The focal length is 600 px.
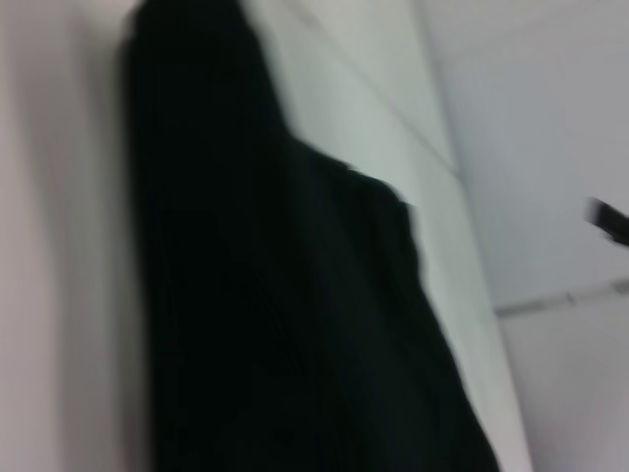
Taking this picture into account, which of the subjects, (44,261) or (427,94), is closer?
(44,261)

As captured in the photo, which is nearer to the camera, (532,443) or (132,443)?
(132,443)

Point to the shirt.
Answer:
[274,324]

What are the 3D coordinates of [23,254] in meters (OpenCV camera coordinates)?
(-0.082, 0.004, 0.174)

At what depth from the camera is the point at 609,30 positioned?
81.2 cm

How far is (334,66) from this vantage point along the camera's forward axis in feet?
1.603

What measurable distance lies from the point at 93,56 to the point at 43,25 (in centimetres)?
2.2

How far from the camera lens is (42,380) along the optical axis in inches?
6.68

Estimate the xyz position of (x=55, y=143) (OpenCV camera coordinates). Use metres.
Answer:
(-0.082, -0.031, 0.197)

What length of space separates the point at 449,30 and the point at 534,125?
0.208m

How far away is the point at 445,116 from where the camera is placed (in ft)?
2.959

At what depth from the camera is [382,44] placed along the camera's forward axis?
663mm

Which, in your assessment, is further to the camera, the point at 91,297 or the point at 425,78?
the point at 425,78

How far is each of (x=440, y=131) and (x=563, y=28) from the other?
22.7 cm

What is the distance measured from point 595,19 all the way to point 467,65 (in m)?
0.178

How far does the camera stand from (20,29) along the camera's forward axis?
19.8 centimetres

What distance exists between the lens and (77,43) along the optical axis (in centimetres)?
22.0

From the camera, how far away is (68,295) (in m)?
0.184
